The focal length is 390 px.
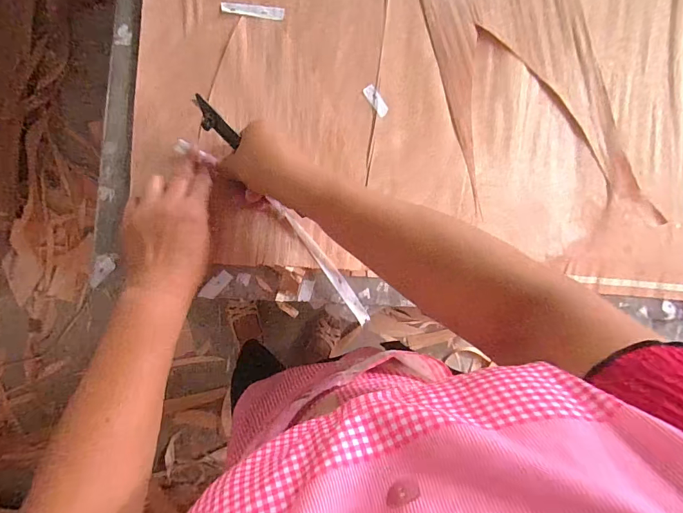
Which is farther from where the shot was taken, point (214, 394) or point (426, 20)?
point (214, 394)

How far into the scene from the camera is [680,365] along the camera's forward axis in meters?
0.200

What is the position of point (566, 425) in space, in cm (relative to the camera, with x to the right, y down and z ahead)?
(10.1, 7.6, 18.3)

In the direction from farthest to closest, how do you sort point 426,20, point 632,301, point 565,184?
point 632,301 > point 565,184 > point 426,20

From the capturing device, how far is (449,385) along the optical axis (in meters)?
0.235

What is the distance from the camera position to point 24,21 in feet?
3.192

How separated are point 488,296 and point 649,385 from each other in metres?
0.096

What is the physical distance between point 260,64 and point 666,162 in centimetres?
51.7

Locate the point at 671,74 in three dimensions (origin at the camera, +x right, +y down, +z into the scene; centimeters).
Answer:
(41.7, -23.1, 52.2)

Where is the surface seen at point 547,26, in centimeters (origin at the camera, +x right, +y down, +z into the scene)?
(23.9, -26.9, 47.1)

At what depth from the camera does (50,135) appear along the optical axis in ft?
3.531

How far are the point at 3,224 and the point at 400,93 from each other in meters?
1.119

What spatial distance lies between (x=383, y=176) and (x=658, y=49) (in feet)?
1.304

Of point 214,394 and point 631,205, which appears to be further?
point 214,394

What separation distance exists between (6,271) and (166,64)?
3.424 ft

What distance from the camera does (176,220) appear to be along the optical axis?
33.1 centimetres

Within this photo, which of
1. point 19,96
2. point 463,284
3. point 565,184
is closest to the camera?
point 463,284

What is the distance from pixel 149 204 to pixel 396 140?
262 mm

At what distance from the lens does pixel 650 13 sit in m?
0.506

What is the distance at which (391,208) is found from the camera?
0.290 m

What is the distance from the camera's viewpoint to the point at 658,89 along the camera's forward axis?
0.515 meters

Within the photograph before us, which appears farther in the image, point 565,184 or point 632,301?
point 632,301

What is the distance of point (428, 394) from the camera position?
0.230m
